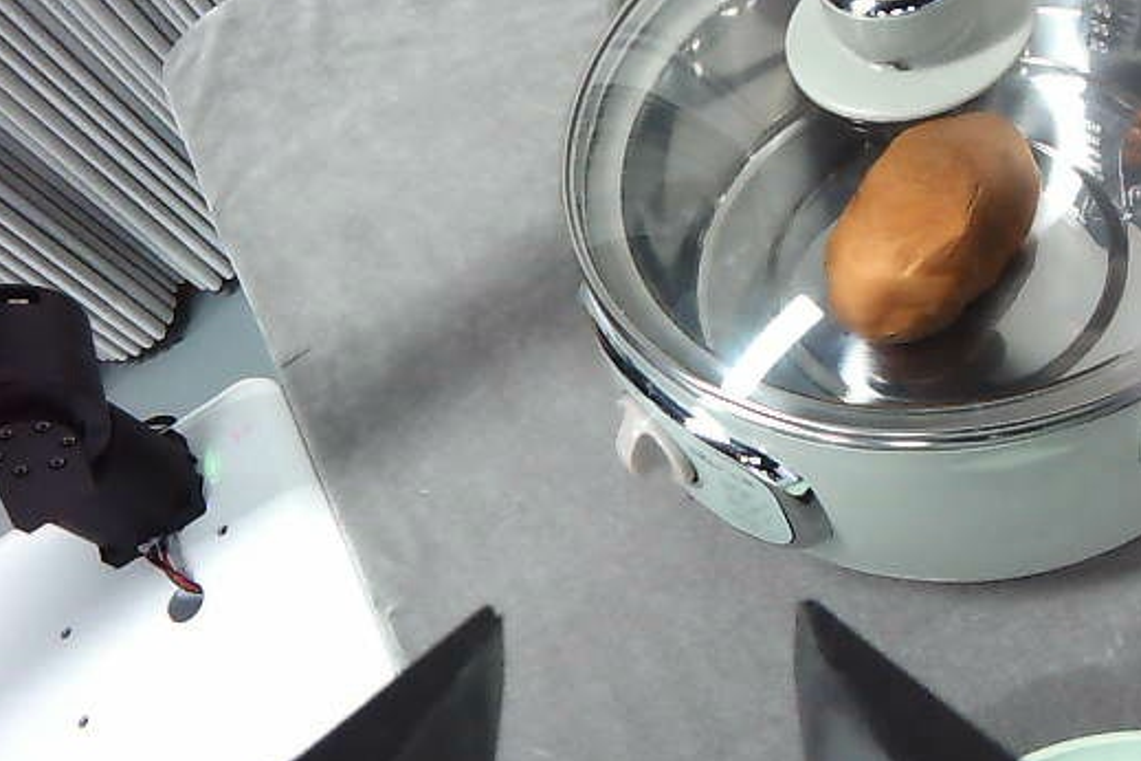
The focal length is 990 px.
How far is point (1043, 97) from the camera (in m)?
0.388
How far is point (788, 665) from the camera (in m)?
0.383
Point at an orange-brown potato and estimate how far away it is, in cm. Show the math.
Location: (935, 223)
Edges: (850, 331), (1012, 125)
Size in the image = √((1012 - 850)² + (331 - 125)²) = 262 px
Actual size ≈ 9.1 cm
Distance = focal length × actual size / size in the image = 990 × 9.1 / 262 = 34.4 cm
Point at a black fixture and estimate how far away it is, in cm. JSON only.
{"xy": [56, 445], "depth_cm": 41.5}
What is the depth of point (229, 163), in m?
0.627
